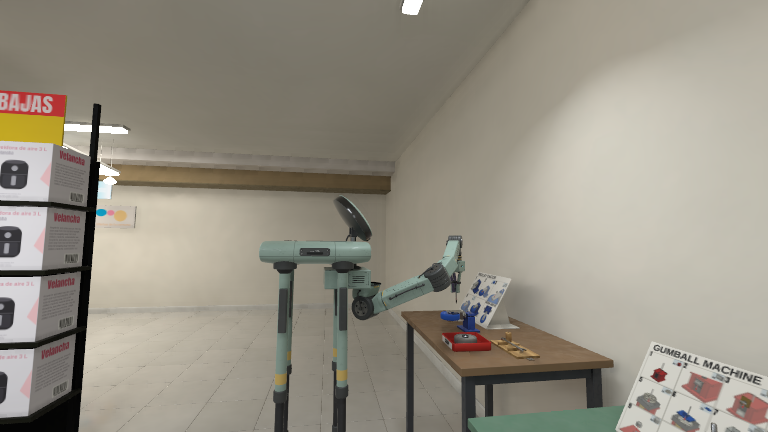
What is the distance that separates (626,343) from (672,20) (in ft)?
3.885

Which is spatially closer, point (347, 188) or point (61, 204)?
point (61, 204)

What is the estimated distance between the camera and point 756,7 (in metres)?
0.910

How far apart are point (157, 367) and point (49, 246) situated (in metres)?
2.123

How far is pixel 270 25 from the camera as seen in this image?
221.8 cm

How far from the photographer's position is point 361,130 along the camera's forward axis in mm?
4284

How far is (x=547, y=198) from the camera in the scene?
5.783 ft

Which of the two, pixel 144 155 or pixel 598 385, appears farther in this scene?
pixel 144 155

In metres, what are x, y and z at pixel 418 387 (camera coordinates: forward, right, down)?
(2.942, 0.310, 1.540)

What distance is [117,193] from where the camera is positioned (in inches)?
234.11

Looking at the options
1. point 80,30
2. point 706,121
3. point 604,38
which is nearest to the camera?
point 706,121

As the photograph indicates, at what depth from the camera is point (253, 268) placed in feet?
20.453

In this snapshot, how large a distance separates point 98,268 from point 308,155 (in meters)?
4.259

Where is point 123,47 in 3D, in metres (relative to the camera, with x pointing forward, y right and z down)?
(2.489, -1.978, -1.280)

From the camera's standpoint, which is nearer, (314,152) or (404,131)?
(404,131)

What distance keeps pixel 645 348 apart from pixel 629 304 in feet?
0.520

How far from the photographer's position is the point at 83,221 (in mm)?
2043

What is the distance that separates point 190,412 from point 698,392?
2980mm

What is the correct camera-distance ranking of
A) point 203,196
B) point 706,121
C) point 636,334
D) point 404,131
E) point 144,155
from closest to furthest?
point 706,121 < point 636,334 < point 404,131 < point 144,155 < point 203,196

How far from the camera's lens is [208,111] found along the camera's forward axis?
3706 mm

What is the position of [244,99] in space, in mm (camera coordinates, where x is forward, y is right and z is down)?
(3382, -1439, -1202)

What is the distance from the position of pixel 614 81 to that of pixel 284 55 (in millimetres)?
2233

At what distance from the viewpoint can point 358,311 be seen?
148.1cm
